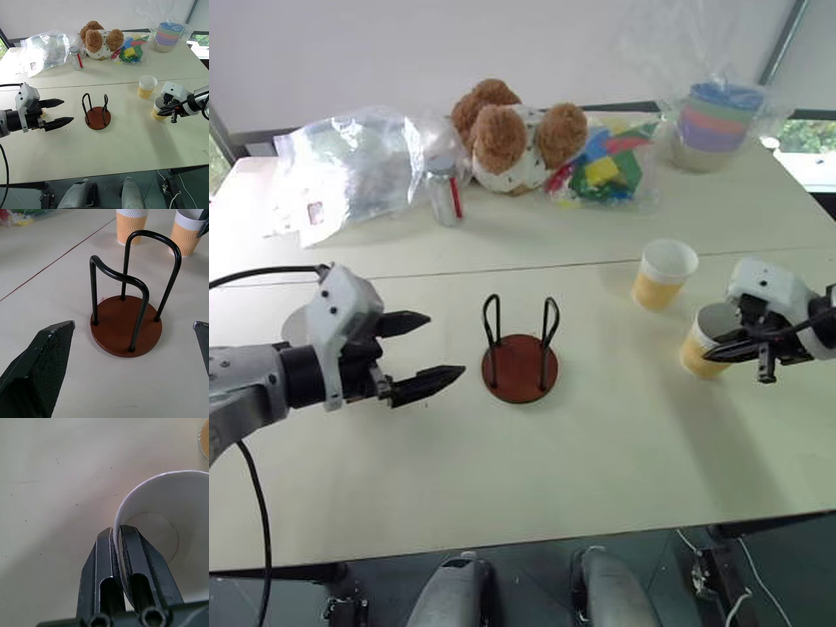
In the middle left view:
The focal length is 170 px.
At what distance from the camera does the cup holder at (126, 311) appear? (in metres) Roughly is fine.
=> Depth: 0.24 metres.
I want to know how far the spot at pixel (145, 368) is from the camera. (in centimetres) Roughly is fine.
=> The spot at pixel (145, 368) sits about 20 centimetres away.
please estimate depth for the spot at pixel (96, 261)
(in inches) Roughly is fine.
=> I'd estimate 6 inches.
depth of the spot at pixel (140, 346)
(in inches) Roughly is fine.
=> Approximately 8 inches.
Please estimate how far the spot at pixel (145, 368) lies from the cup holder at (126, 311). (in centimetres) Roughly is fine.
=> approx 8 centimetres
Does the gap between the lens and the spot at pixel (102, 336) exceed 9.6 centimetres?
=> yes
